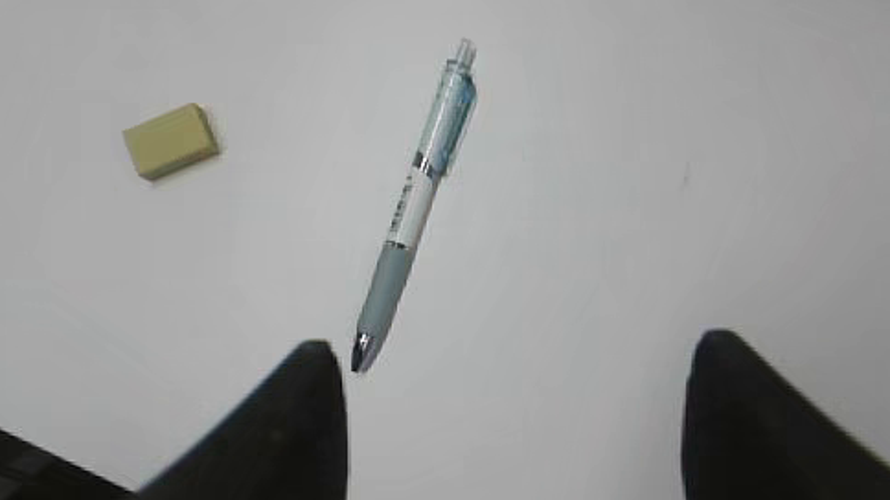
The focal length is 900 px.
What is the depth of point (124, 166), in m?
0.384
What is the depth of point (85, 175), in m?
0.384
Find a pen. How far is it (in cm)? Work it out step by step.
Position in the image: (455, 102)
Edges: (361, 369), (473, 44)
Apparent size = √((473 − 361)² + (369 − 44)²) = 344 px
Real size ≈ 14.5 cm
Depth = focal length × real size / apparent size = 900 × 14.5 / 344 = 37.9 cm
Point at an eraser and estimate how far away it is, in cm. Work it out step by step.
Position in the image: (173, 140)
Edges: (133, 158), (207, 127)
Apparent size = √((207 − 133)² + (158 − 127)²) = 80 px
Real size ≈ 3.3 cm
Depth = focal length × real size / apparent size = 900 × 3.3 / 80 = 37.1 cm
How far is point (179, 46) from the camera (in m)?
0.392
